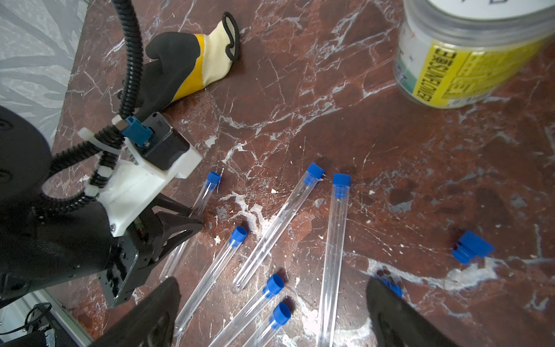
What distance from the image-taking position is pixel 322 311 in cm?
18.3

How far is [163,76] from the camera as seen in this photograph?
322 mm

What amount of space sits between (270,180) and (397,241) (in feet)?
0.435

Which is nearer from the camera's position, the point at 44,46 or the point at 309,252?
the point at 309,252

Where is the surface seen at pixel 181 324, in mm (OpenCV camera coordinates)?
(-115, 181, 252)

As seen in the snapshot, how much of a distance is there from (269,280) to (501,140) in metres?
0.221

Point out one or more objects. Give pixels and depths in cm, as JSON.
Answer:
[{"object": "yellow label", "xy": [469, 60], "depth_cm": 11.3}, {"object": "yellow cuff", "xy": [191, 81], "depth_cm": 28.3}]

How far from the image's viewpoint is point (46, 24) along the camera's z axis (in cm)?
51.1

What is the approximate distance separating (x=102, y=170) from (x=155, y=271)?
20.8cm

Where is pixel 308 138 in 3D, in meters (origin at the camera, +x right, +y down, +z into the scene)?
(0.041, -0.037, 0.213)

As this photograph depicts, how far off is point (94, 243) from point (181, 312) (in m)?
0.158

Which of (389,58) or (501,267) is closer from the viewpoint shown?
(501,267)

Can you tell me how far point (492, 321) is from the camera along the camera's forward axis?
13.7 cm

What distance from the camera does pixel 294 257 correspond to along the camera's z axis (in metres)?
0.202

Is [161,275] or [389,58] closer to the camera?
[389,58]

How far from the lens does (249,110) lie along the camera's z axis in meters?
0.252

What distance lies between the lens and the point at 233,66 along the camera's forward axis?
0.273 m

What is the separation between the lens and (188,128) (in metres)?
0.296
